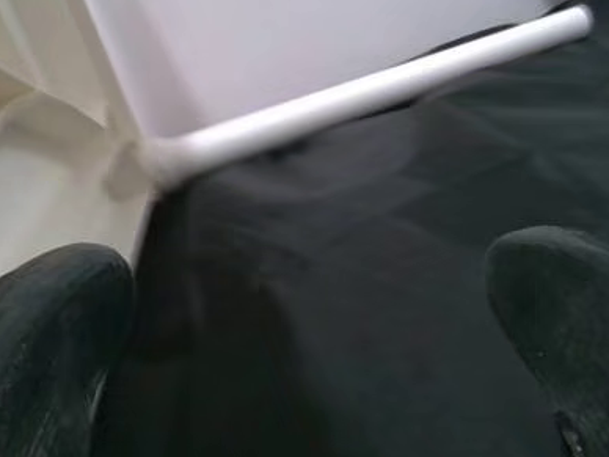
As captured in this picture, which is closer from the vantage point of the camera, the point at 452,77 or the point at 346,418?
the point at 346,418

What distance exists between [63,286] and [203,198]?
1.220 feet

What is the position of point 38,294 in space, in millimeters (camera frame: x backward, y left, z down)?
(-73, 31, 8)

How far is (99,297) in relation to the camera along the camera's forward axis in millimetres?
86

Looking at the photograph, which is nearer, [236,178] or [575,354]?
[575,354]

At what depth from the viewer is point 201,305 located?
33.0 centimetres

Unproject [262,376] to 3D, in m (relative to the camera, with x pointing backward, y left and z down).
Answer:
(-0.265, 0.017, 0.060)

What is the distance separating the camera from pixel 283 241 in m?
0.354

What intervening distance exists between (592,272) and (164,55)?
21.50 inches

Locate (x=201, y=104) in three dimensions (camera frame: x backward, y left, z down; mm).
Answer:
(-592, 97, -117)

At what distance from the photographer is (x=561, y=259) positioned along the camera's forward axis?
8.5cm

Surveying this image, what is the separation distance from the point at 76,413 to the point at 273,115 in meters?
0.404

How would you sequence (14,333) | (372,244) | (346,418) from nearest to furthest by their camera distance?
1. (14,333)
2. (346,418)
3. (372,244)

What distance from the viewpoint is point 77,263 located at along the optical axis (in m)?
0.084

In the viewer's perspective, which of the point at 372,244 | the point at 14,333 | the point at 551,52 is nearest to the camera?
the point at 14,333

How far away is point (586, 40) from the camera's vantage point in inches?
17.96

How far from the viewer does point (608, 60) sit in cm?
41.5

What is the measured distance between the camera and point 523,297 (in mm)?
95

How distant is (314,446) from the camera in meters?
0.219

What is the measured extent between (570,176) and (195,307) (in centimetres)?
19.3

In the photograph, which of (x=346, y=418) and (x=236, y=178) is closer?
(x=346, y=418)

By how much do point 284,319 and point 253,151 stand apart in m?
0.203

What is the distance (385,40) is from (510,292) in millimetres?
520
